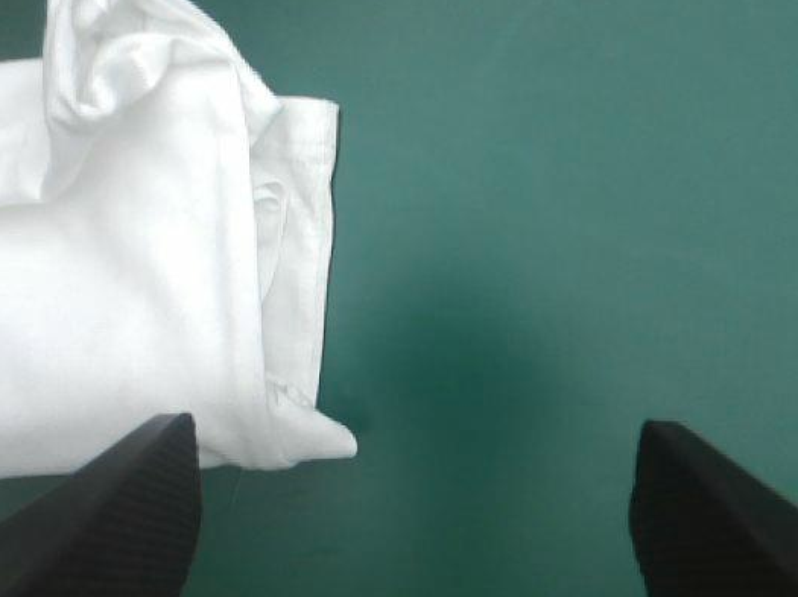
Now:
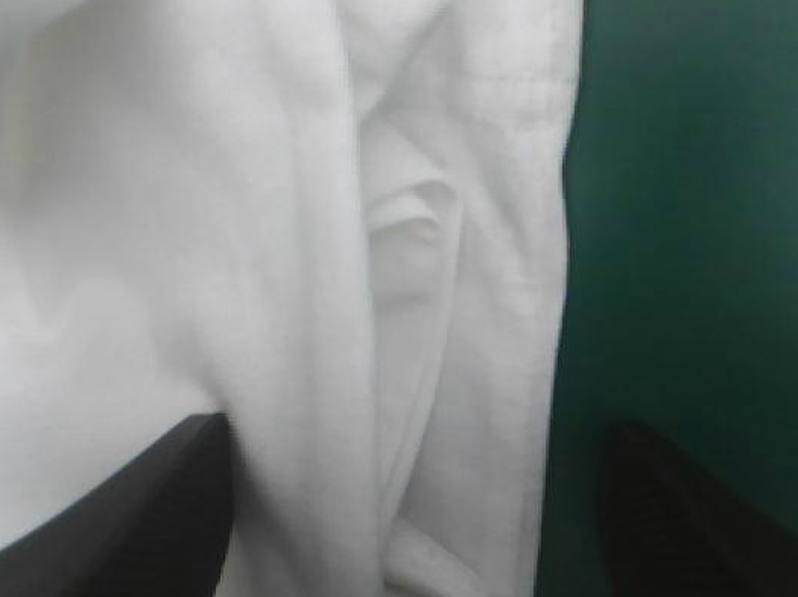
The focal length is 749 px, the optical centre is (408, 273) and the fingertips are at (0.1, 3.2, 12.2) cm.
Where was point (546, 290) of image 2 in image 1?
[323, 237]
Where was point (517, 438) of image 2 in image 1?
[310, 311]
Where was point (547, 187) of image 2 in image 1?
[324, 189]
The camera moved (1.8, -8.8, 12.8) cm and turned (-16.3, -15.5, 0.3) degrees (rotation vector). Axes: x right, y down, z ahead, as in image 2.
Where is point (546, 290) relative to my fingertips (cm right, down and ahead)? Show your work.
Same point in image 1: (323, 237)
Lens distortion: small
With the camera's turn undone = (323, 237) rotated by (16.3, 15.5, -0.3) degrees = (529, 12)
Parallax in y = 12 - 290 = -278 px
Pixels from centre = 12 - 273 = -261 px
Depth = (focal length · move down - pixels from centre · move ahead) / parallax = (749 · (-8.8) - (-261) · 12.8) / (-278) = (-6591.2 - (-3340.8)) / (-278) = -3250.4 / (-278) = 11.7 cm
Right of the camera = (x - centre x) · depth / focal length = (546 - 408) · 11.7 / 749 = 2.2 cm
Down from the camera = (y - centre y) · depth / focal length = (290 - 273) · 11.7 / 749 = 0.3 cm
Offset = (right, down, depth) - fingertips = (2.2, 0.3, 11.7) - (0.1, 3.2, 12.2) = (2.1, -2.9, -0.5) cm
Between the fingers? no
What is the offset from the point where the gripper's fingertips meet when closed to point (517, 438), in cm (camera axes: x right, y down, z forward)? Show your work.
Same point in image 1: (310, 311)
Lens distortion: small
With the camera's turn undone = (310, 311) rotated by (16.3, 15.5, -0.3) degrees = (515, 93)
Parallax in y = 93 - 438 = -345 px
Pixels from centre = 93 - 273 = -180 px
Depth = (focal length · move down - pixels from centre · move ahead) / parallax = (749 · (-8.8) - (-180) · 12.8) / (-345) = (-6591.2 - (-2304)) / (-345) = -4287.2 / (-345) = 12.4 cm
Right of the camera = (x - centre x) · depth / focal length = (517 - 408) · 12.4 / 749 = 1.8 cm
Down from the camera = (y - centre y) · depth / focal length = (438 - 273) · 12.4 / 749 = 2.7 cm
Offset = (right, down, depth) - fingertips = (1.8, 2.7, 12.4) - (0.1, 3.2, 12.2) = (1.7, -0.5, 0.2) cm
Between the fingers? yes
